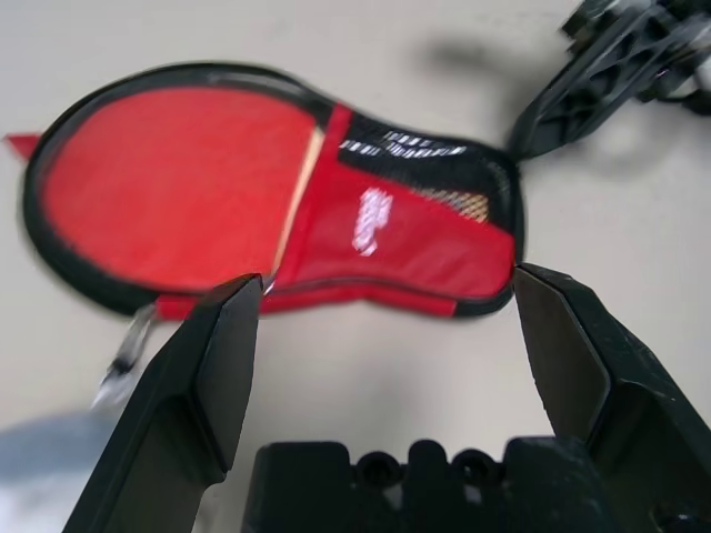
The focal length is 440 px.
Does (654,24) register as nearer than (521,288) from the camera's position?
No

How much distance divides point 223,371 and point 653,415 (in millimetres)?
82

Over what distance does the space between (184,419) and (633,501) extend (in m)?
0.08

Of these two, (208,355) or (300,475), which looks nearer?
(300,475)

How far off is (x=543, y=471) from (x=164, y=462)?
0.205ft

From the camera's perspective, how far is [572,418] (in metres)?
0.09

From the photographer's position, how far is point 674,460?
6.8 centimetres

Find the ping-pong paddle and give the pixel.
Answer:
(177,168)

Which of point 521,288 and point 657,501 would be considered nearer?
point 657,501

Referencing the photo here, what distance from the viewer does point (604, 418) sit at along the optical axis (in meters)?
0.08

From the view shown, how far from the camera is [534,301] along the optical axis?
114 millimetres

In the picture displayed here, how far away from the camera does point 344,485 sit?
0.199 ft

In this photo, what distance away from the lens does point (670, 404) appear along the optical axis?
72 millimetres

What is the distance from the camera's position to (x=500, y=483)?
0.06 meters

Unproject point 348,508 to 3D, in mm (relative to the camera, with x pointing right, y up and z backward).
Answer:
(-1, -32, -58)

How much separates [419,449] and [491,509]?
0.01m

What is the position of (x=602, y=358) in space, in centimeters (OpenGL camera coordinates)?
(4.7, -1.7, -8.3)

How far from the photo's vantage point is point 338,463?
0.209ft
